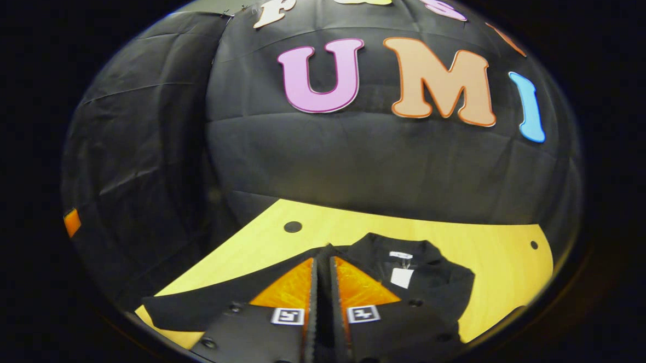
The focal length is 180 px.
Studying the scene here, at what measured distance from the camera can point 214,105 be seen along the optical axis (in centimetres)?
62.8

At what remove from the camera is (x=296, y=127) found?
0.59 m

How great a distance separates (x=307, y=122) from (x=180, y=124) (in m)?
0.53

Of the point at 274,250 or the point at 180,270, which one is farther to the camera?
the point at 180,270

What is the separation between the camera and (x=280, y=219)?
53.1 cm

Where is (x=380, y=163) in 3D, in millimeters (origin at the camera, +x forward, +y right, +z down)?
(541, 178, -68)

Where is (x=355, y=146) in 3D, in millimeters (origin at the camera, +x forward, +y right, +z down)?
(548, 100, -126)

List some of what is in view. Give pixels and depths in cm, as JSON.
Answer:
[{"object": "black jacket", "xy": [426, 281], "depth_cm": 26.0}]

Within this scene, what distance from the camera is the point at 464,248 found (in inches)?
13.32

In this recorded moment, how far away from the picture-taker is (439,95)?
0.39 meters

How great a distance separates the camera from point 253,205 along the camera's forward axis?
31.34 inches

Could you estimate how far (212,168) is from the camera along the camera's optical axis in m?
0.79

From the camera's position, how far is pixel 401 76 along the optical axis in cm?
40.3

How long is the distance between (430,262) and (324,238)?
26.9cm

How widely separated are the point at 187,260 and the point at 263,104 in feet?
3.02

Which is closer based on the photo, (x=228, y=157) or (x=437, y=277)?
(x=437, y=277)

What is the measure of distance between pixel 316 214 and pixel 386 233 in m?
0.23
